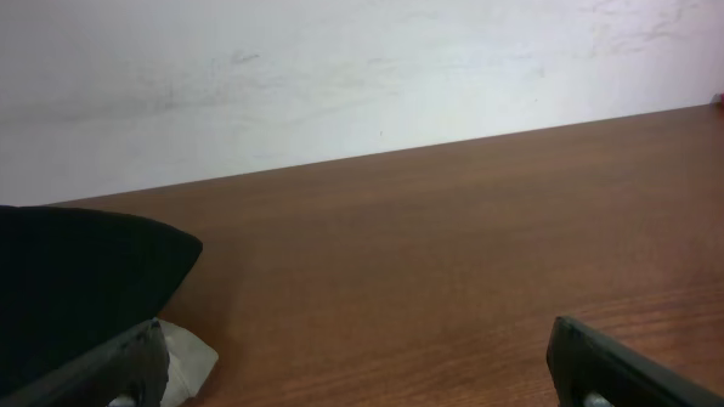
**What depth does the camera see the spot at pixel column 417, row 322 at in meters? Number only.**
0.329

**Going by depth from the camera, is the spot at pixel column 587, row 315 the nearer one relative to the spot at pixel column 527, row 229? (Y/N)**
Y.

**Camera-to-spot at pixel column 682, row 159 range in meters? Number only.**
0.538

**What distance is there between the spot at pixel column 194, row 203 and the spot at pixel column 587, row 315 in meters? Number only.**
0.482

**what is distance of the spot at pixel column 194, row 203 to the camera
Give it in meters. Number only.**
0.547

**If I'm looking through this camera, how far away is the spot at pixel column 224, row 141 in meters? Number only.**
0.593

